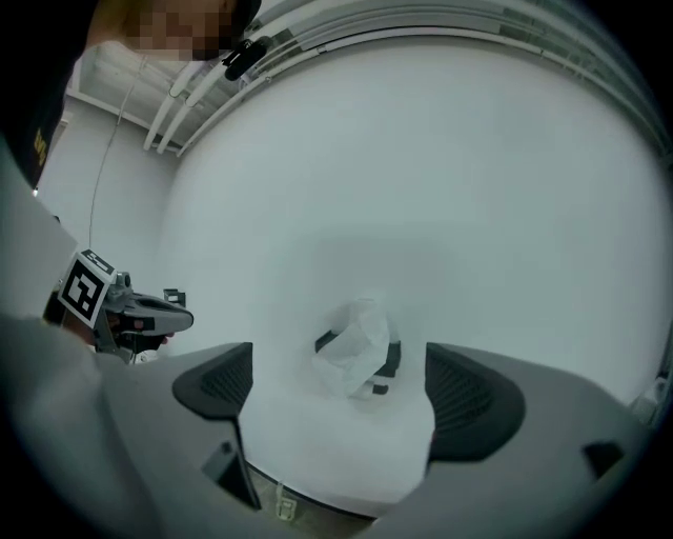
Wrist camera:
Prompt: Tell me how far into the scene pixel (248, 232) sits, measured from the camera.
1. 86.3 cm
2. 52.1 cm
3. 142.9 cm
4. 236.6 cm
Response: 2. 52.1 cm

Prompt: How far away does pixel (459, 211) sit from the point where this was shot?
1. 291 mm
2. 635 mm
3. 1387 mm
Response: 1. 291 mm

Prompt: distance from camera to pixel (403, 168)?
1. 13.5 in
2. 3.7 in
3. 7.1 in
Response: 1. 13.5 in

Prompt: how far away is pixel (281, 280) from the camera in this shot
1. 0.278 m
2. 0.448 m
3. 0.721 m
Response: 2. 0.448 m

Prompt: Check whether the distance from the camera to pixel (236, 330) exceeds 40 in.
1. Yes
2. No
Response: 2. No

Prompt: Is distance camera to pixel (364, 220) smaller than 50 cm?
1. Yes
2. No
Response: 1. Yes

